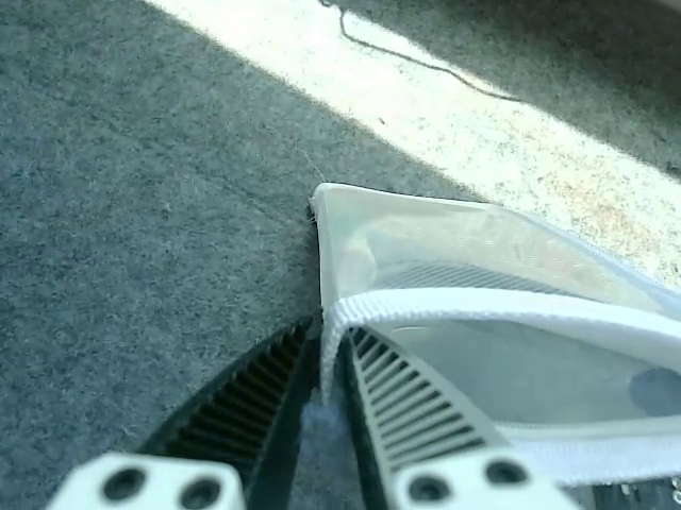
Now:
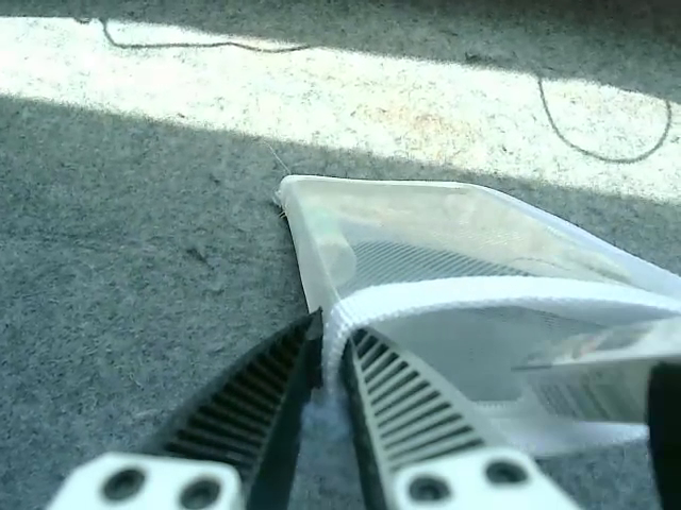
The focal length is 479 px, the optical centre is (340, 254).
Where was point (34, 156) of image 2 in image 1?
[242, 109]
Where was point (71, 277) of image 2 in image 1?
[237, 230]
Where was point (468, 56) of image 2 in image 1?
[670, 166]
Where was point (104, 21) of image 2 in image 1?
[343, 11]
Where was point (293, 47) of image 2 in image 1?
[505, 95]
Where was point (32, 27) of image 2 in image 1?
out of view
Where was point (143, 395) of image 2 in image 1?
hidden
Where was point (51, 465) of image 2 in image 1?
[160, 393]
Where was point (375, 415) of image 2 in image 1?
on the gripper
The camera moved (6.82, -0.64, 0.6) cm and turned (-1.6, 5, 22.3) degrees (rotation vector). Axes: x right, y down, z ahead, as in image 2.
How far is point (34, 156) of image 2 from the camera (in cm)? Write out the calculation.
In image 1: (242, 109)
Lens distortion: small
Without the rotation = (242, 109) rotated by (1.6, -5, -22.3) degrees = (145, 149)
Disparity in x = 145 - 34 = 111 px
Pixels from centre = 145 - 340 = -195 px
Depth = (focal length × move right - pixels from centre × move ahead) / disparity = (479 × 6.82 - (-195) × 0.6) / 111 = (3266.78 - (-117)) / 111 = 3383.78 / 111 = 30.5 cm
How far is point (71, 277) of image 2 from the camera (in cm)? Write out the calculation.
In image 1: (237, 230)
Lens distortion: small
Without the rotation = (237, 230) rotated by (1.6, -5, -22.3) degrees = (189, 266)
Disparity in x = 189 - 71 = 118 px
Pixels from centre = 189 - 340 = -151 px
Depth = (focal length × move right - pixels from centre × move ahead) / disparity = (479 × 6.82 - (-151) × 0.6) / 118 = (3266.78 - (-90.6)) / 118 = 3357.38 / 118 = 28.5 cm
